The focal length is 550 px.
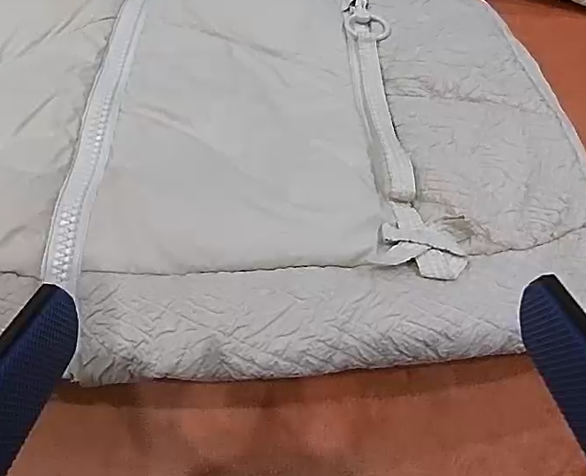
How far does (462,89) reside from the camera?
11.44 inches

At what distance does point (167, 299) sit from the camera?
208 millimetres

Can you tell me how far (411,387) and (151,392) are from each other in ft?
0.358

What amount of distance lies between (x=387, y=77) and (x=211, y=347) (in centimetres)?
18.9

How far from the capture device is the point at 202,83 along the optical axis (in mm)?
290

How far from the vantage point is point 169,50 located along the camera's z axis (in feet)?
1.008

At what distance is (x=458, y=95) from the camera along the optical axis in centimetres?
28.7

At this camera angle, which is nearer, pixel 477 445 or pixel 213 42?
pixel 477 445

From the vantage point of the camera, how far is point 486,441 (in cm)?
21.1

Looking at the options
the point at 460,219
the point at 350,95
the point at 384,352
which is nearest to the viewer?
the point at 384,352

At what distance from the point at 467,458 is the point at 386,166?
139 millimetres

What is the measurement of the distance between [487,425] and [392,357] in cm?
5.9

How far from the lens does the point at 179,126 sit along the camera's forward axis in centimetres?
27.1

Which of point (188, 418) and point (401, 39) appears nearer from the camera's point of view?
point (188, 418)

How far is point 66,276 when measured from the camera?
216mm

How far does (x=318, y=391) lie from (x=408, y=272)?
0.207 ft

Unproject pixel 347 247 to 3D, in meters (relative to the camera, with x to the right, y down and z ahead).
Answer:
(0.022, 0.004, 0.224)

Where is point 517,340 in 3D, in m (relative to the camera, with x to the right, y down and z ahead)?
(0.088, 0.044, 0.203)

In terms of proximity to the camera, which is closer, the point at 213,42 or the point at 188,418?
the point at 188,418

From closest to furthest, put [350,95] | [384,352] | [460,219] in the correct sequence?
[384,352] → [460,219] → [350,95]

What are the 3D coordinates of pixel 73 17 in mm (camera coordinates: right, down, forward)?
(-150, -143, 325)

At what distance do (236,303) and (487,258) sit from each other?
105 millimetres

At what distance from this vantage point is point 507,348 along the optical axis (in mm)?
205
